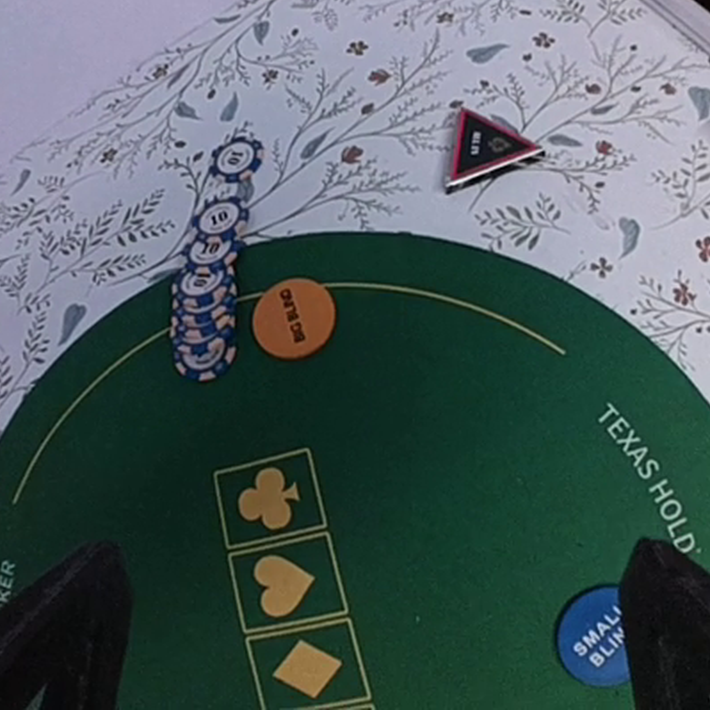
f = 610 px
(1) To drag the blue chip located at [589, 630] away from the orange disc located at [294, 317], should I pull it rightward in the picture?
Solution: yes
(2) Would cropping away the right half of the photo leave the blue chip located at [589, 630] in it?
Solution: no
